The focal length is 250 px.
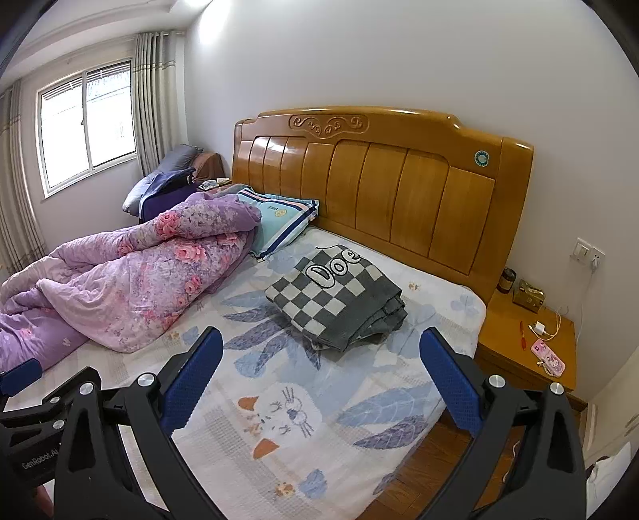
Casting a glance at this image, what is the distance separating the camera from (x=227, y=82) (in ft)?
5.032

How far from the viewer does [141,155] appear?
2.089m

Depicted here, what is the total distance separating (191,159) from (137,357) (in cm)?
214.9

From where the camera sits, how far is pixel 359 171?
37.35 inches

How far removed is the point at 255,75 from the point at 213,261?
1356 millimetres

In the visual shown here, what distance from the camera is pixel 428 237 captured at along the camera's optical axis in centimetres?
82.2

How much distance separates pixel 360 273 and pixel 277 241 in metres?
0.465

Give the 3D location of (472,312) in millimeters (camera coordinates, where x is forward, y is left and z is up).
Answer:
(675, -496, -170)

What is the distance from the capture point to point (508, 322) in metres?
0.662

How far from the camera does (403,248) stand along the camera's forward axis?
0.910 m

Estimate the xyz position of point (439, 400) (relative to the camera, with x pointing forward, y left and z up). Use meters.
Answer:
(0.471, -0.288, -0.338)

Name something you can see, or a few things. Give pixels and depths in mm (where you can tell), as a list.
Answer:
- white charger [539,328]
- nightstand [519,348]: 562 mm
- pink phone [548,358]

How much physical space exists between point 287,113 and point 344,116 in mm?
390

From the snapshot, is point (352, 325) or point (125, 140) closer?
point (352, 325)

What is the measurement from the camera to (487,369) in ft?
2.040

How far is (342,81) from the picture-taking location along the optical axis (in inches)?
36.83

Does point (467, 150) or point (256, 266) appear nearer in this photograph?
point (467, 150)
